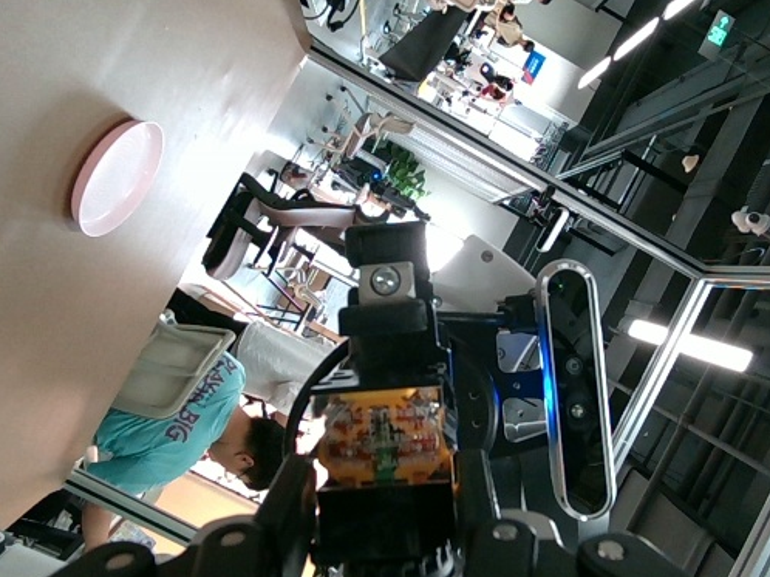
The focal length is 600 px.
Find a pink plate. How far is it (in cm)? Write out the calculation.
Pixel: (118, 172)
Endpoints: (83, 231), (148, 122)
Size in the image = √((148 − 83)² + (231 − 122)²) = 127 px
Real size ≈ 18.2 cm
Depth = focal length × real size ÷ size in the image = 600 × 18.2 ÷ 127 = 86.0 cm
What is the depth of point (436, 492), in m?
0.15
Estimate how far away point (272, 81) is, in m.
1.38
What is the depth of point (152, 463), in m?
1.59
